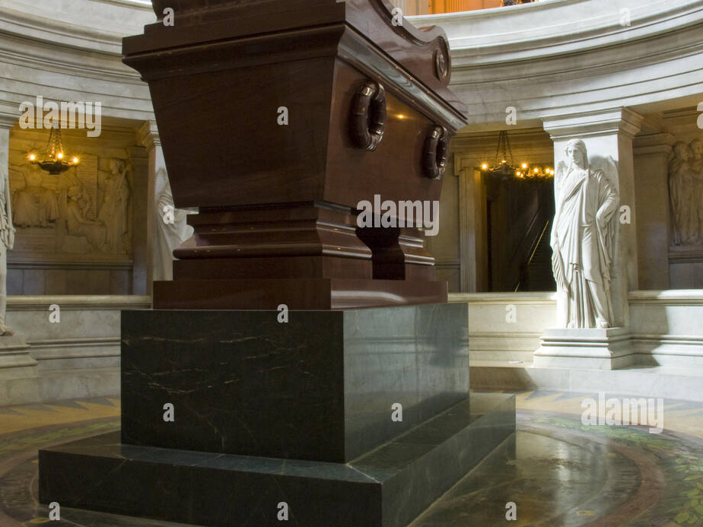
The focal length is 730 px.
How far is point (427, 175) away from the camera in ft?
13.5

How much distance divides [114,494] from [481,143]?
9.68m

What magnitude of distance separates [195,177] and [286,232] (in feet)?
1.58

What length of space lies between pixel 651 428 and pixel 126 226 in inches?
346

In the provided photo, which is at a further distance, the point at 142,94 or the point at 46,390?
the point at 142,94

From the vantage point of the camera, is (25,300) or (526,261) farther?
(526,261)

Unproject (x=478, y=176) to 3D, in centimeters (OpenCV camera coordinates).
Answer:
(207, -142, 1175)

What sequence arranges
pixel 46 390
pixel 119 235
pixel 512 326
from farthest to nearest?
pixel 119 235 → pixel 512 326 → pixel 46 390

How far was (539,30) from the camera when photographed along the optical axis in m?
8.99

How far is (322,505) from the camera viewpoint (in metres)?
2.42

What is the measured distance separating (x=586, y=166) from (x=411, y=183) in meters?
4.98

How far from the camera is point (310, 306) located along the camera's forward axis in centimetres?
276

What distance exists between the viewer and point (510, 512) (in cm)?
272

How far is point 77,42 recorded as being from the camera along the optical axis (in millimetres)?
8719

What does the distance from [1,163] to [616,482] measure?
7.15 metres

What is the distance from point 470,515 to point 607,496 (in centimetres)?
73

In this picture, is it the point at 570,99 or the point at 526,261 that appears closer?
the point at 570,99

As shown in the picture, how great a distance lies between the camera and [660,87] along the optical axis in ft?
26.6

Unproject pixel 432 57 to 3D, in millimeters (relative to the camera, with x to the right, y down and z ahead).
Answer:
(448, -1137, 3968)

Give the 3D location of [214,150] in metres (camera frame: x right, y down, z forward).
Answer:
(-0.56, -0.47, 3.04)

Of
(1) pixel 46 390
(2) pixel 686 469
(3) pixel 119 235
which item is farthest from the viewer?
(3) pixel 119 235

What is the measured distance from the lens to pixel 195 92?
304 cm

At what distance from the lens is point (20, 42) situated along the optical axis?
330 inches
